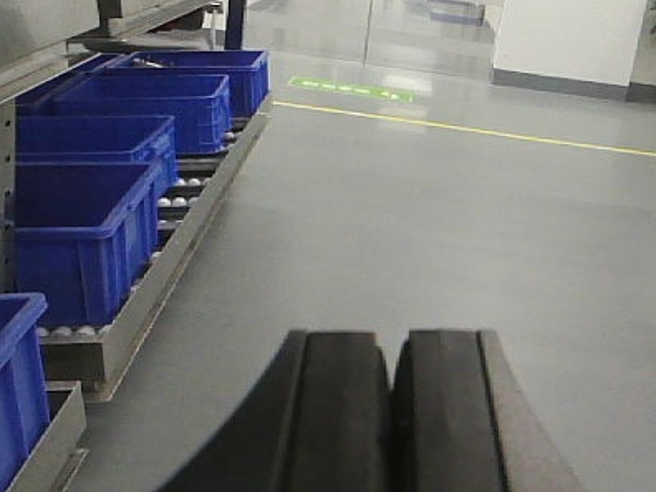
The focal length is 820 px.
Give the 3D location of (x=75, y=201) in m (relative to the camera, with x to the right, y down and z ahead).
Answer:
(-0.461, -0.084, 1.522)

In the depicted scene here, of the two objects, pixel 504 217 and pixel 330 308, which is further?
pixel 504 217

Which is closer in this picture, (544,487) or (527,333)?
(544,487)

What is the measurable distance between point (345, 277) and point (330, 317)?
25.0 cm

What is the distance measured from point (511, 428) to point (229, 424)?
32 mm

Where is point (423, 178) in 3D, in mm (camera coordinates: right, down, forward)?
(389, -275, 3294)

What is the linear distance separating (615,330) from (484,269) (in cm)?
44.4

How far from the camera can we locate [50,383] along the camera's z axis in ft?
3.56

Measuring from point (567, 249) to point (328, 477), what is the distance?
2.76 meters

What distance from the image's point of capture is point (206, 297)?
7.067 ft

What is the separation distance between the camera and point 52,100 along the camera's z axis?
215.2 cm

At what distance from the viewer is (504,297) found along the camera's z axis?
2.34m

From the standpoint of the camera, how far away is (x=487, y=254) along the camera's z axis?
2.63 m

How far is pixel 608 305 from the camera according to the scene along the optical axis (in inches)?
92.86

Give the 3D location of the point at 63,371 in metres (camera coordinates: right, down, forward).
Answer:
(-0.373, 0.175, 1.211)

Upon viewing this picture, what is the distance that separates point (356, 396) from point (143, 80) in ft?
7.77

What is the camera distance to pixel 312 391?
100mm

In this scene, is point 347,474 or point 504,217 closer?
point 347,474

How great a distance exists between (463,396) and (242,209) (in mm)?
2682

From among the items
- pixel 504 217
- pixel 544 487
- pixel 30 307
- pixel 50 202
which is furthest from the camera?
pixel 504 217

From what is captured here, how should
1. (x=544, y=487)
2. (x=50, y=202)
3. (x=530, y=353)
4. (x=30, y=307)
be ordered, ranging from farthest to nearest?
1. (x=530, y=353)
2. (x=50, y=202)
3. (x=30, y=307)
4. (x=544, y=487)

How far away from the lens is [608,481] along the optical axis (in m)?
1.63

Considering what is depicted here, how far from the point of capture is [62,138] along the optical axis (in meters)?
1.84
